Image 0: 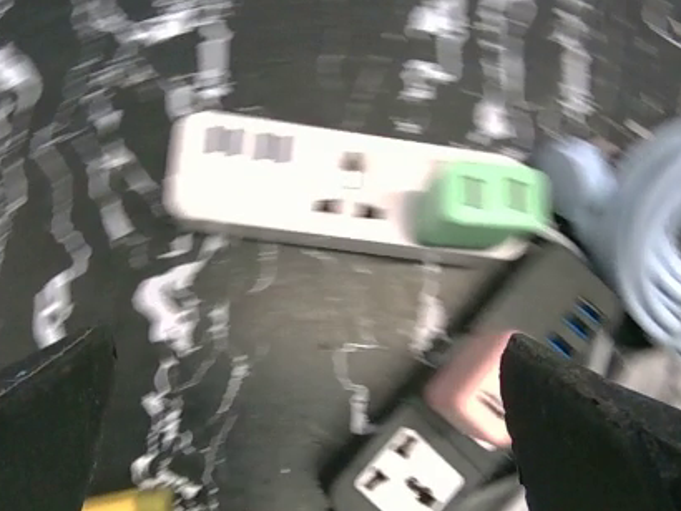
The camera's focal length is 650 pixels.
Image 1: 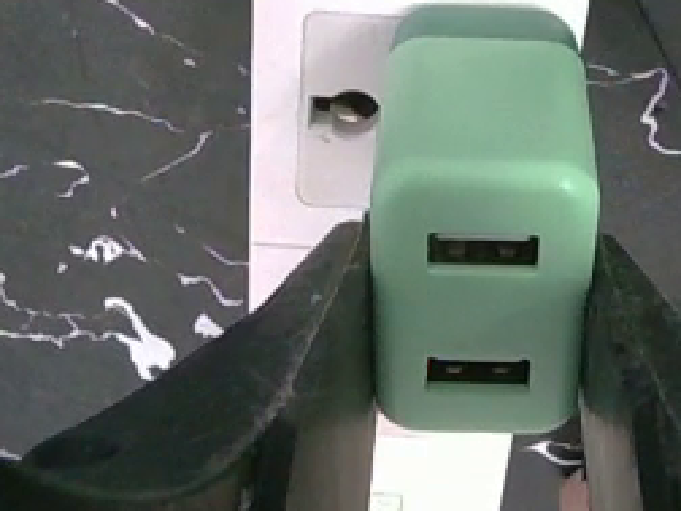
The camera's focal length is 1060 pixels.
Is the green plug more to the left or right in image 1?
Right.
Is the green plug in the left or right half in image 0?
Right.
